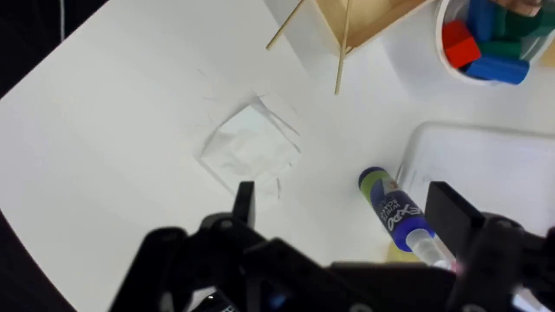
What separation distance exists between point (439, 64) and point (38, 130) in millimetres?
549

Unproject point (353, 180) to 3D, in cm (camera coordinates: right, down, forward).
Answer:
(11.7, 3.6, 50.3)

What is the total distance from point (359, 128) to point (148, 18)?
0.313 m

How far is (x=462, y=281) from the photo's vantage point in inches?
3.08

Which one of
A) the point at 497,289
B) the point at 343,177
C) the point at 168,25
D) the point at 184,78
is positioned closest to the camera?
the point at 497,289

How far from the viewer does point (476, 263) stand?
0.287 ft

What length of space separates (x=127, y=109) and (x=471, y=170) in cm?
52.7

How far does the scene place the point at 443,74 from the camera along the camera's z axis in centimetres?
44.7

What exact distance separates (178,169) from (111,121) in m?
0.109

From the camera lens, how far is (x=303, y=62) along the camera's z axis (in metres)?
0.420

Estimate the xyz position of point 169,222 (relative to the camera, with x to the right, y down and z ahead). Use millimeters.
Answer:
(-173, 102, 499)

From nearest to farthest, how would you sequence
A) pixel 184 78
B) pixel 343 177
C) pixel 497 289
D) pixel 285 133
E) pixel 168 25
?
pixel 497 289 → pixel 168 25 → pixel 184 78 → pixel 285 133 → pixel 343 177

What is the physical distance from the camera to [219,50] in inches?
15.91

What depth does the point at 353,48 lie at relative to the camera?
0.371m

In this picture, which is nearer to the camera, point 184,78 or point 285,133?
point 184,78

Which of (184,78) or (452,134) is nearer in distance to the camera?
(184,78)

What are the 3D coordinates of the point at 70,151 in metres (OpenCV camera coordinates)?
(-0.286, -0.009, 0.437)

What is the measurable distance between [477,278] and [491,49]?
443 millimetres

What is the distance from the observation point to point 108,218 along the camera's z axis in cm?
48.4

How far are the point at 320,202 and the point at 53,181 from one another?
39.4 centimetres

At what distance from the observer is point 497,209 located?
55.4 cm

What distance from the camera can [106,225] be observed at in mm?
488

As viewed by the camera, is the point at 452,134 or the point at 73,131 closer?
the point at 73,131
